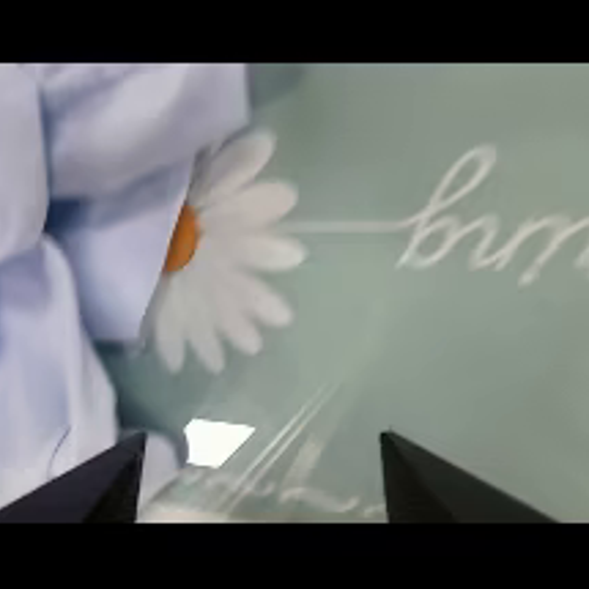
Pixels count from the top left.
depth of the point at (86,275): 0.250 metres.
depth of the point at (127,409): 0.284 metres.
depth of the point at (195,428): 0.272 metres.
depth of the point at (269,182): 0.225 metres.
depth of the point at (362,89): 0.204 metres.
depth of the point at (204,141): 0.223 metres.
